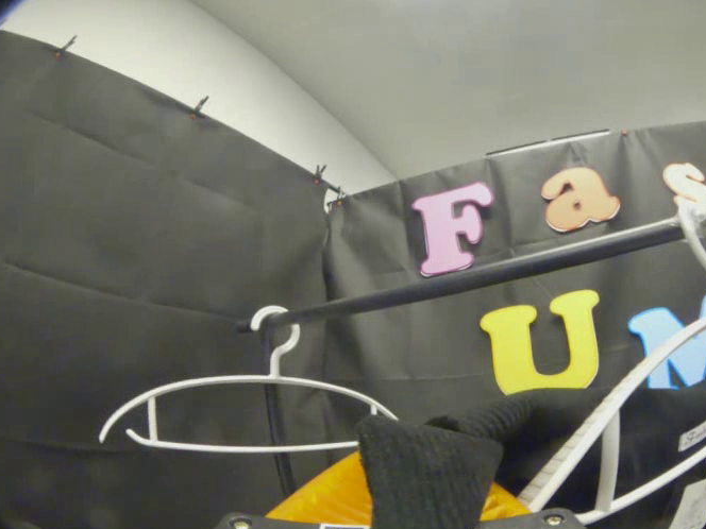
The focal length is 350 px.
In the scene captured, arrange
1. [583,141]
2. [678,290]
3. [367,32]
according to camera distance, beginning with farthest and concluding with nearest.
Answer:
1. [367,32]
2. [583,141]
3. [678,290]

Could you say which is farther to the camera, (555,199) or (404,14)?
(404,14)

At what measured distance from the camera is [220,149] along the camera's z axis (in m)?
1.158

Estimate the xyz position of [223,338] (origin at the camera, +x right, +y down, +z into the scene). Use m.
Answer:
(-0.366, 0.231, 0.886)

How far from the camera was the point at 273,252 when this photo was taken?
119.6 cm

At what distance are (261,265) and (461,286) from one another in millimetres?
939

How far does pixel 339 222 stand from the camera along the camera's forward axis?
149.0 cm

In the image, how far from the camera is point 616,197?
0.820m

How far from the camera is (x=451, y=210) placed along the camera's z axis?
120.9 centimetres

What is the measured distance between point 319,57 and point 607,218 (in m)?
2.175

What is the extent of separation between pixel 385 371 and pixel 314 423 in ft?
1.007

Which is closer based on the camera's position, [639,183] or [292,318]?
[292,318]

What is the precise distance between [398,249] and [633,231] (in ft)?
3.526

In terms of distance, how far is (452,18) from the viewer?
1.547 meters

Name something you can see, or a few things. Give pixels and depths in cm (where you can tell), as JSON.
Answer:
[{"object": "tilted white hanger", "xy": [672, 390]}, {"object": "black garment", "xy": [423, 498]}, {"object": "rail", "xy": [567, 258], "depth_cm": 22.5}]

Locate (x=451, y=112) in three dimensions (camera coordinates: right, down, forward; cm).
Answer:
(74.0, -137.6, 235.3)

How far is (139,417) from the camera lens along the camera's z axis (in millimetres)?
591

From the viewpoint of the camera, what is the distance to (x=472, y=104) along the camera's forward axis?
2222 millimetres
